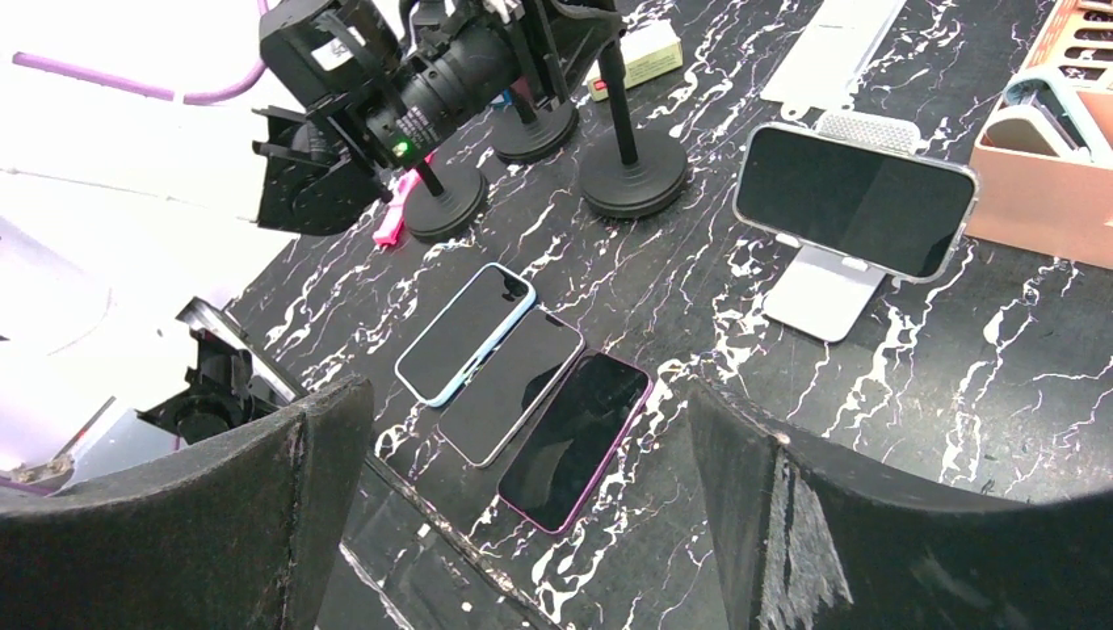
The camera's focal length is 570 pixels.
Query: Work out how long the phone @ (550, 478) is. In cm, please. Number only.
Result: 14.5
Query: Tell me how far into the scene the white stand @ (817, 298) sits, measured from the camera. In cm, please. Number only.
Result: 44.3
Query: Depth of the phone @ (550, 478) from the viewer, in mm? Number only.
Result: 449
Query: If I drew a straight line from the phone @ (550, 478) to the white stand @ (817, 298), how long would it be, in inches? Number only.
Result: 9.9
